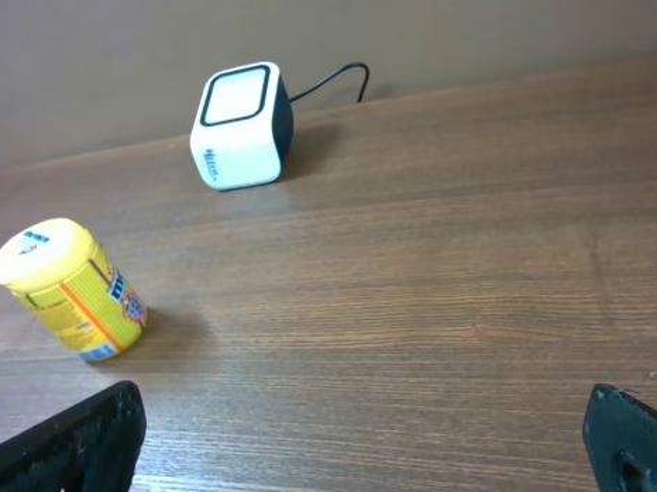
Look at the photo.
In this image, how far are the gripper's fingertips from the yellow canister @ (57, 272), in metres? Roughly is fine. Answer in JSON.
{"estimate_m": 0.26}
